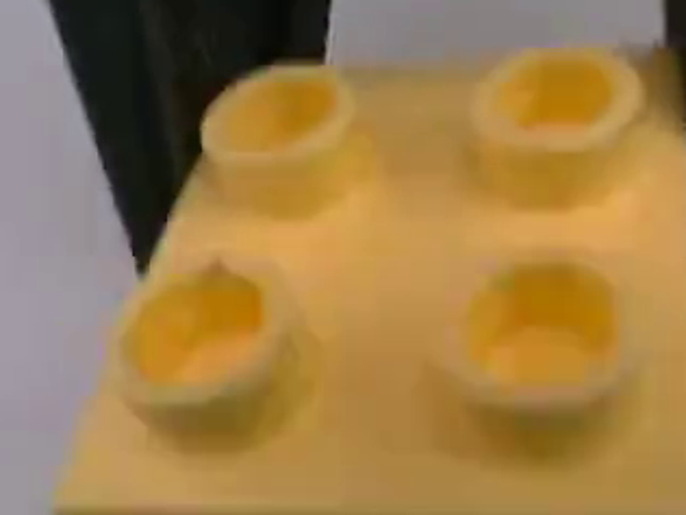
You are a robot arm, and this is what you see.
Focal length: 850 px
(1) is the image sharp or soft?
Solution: It's soft and blurry, with little fine detail.
(2) What's the spatial distance between the pale yellow block near (404, 318) and the point at (524, 387)? A rough figure will do.
Solution: 0.01m
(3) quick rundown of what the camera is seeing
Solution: A close-up of a yellow toy-brick-like piece with four hollow round studs in a two-by-two layout. Dark black parts show behind it at the top, against a plain pale grey background.
(4) I'd like the distance from the camera to the pale yellow block near (404, 318). A rough figure will do.
Solution: 0.05m
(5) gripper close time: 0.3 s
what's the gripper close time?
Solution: The gripper close time is 0.3 s.
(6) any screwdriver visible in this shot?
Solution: No, there's no screwdriver in view.
